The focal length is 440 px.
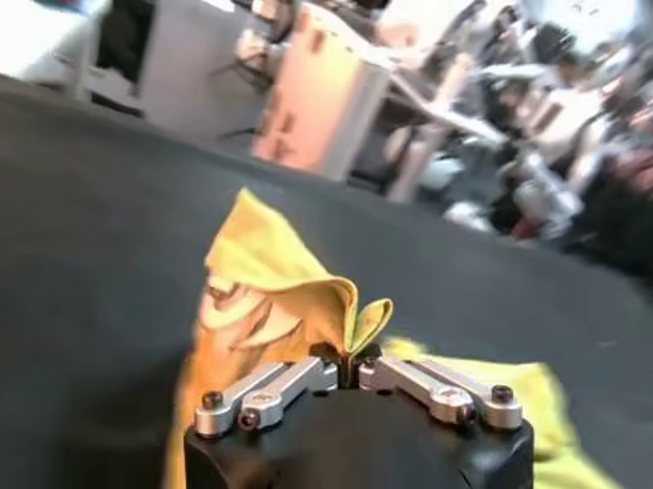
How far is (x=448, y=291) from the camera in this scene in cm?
59.7

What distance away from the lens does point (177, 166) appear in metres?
0.545

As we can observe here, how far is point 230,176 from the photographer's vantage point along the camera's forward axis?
22.95 inches

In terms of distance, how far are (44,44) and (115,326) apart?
57.0 centimetres

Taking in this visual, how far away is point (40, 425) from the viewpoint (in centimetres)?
26.2

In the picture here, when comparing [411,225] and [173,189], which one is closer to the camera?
[173,189]

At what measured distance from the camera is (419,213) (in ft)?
2.491

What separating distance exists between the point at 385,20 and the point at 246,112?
42.25 inches

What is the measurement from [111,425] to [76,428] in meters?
0.020

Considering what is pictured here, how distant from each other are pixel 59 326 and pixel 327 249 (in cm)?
31.0

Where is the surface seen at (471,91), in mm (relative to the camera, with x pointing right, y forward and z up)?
(954, 2868, 1009)

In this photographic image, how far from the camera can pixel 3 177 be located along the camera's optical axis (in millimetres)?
407

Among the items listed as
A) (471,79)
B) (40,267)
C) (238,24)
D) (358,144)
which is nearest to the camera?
(40,267)

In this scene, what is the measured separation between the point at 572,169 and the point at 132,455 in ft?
7.277

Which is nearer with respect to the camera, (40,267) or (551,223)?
(40,267)

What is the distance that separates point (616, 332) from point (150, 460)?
75.5 cm

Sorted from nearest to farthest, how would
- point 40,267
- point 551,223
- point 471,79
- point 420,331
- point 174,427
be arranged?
point 174,427 → point 40,267 → point 420,331 → point 551,223 → point 471,79

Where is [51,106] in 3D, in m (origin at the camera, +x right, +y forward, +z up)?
(-0.336, 0.529, 0.168)

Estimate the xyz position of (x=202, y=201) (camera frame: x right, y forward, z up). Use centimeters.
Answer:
(-14.6, 51.5, 5.1)

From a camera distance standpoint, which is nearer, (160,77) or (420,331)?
(420,331)

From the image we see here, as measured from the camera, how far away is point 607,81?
195.4 cm

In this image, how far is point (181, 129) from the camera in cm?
238.1

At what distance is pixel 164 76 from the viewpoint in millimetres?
2810
